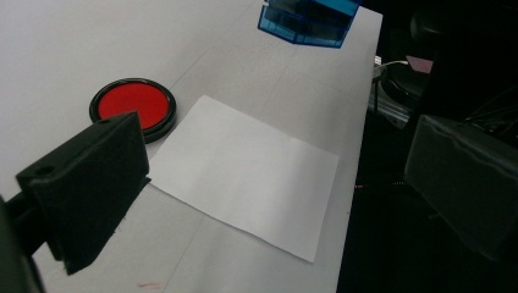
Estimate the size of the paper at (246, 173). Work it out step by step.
True size ≈ 14.7 cm
Endpoints: (168, 137), (326, 210)
Apparent size = √((326 − 168)² + (210 − 137)²) = 174 px
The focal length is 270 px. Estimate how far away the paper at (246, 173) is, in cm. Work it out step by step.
Distance = focal length × true size ÷ apparent size = 270 × 14.7 ÷ 174 = 22.8 cm
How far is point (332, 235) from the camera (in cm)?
21.0
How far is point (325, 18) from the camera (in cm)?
12.2
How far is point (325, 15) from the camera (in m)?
0.12
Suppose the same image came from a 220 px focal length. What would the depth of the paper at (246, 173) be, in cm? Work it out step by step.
Distance = focal length × true size ÷ apparent size = 220 × 14.7 ÷ 174 = 18.6 cm
